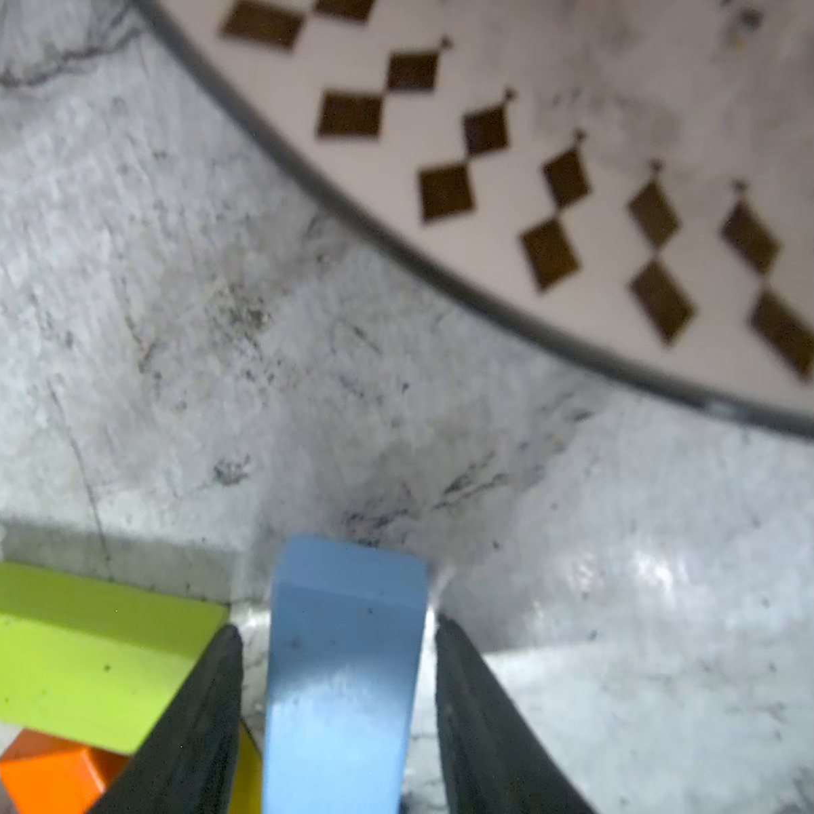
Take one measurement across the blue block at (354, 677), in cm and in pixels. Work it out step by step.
Physical span: about 2.7 cm
Edges: (267, 674), (417, 680)
Apparent span = sqrt((417 - 267)^2 + (680 - 674)^2) = 150 px
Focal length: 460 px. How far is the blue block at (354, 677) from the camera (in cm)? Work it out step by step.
Distance = focal length * physical span / apparent span = 460 * 2.7 / 150 = 8.3 cm
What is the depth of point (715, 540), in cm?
8.4
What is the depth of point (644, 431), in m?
0.08
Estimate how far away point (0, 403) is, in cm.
10.3
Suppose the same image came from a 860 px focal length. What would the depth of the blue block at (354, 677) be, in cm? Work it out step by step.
Distance = focal length * physical span / apparent span = 860 * 2.7 / 150 = 15.5 cm
